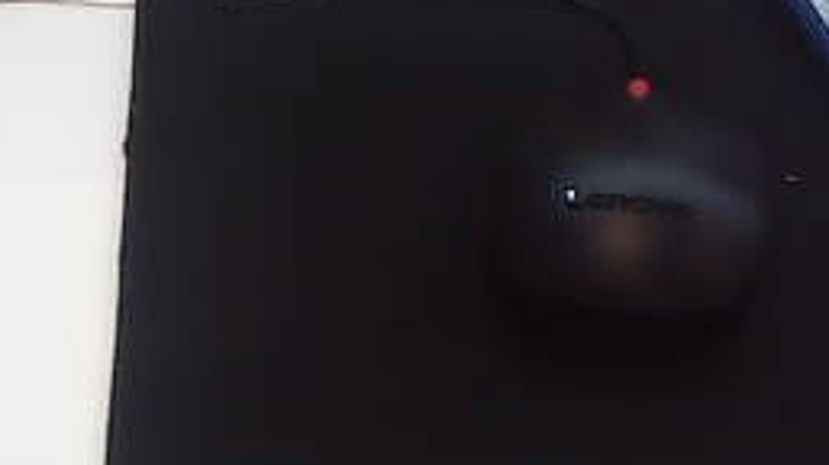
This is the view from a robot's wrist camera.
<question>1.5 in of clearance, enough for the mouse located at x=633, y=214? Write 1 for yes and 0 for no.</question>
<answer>0</answer>
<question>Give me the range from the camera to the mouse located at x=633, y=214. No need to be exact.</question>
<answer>32 cm.</answer>
